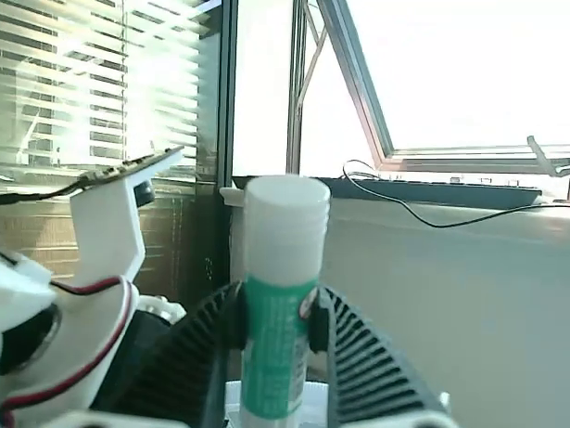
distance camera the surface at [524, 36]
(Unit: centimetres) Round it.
69 cm.
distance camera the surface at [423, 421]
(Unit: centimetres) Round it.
7 cm.
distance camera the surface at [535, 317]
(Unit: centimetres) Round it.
41 cm.
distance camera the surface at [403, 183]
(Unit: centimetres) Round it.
47 cm.
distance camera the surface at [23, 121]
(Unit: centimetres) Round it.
61 cm.
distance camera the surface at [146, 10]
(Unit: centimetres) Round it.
70 cm.
